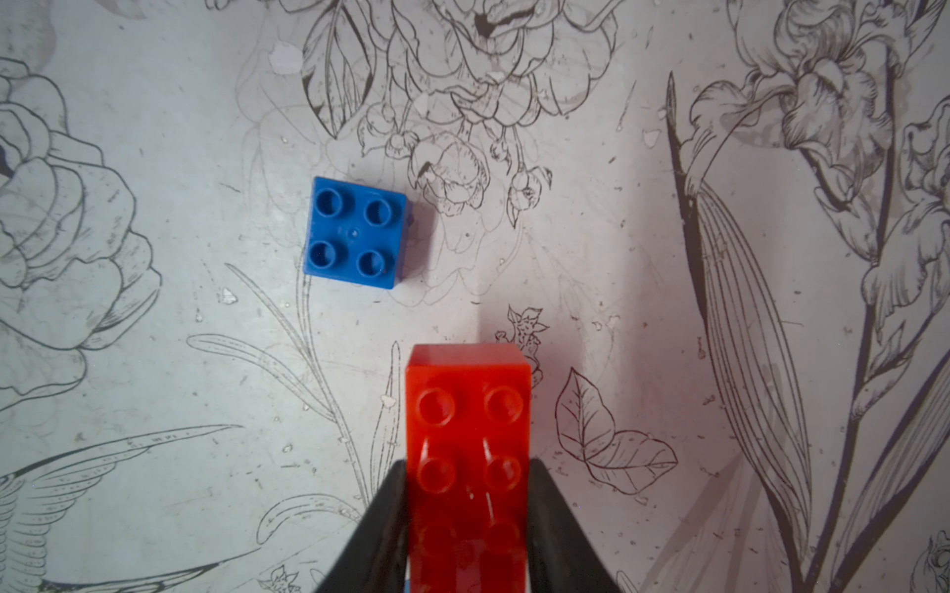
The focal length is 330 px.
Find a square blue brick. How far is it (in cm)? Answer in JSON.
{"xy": [357, 215], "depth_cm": 11.4}
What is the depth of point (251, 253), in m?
0.131
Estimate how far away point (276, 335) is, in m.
0.136
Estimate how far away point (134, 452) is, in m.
0.138
